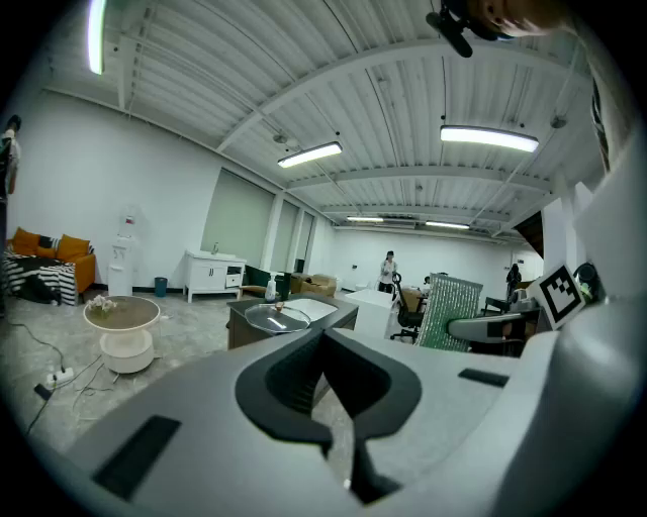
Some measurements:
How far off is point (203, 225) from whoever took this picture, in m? Estimated at 2.445 metres.
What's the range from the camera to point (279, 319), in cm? The depth is 66.9 centimetres.
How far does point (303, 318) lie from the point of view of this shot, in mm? I'd estimate 723 millimetres.
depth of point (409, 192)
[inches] 124.7 inches or so.
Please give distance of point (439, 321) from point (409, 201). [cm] 433.4 centimetres or so.
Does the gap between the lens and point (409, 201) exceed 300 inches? No
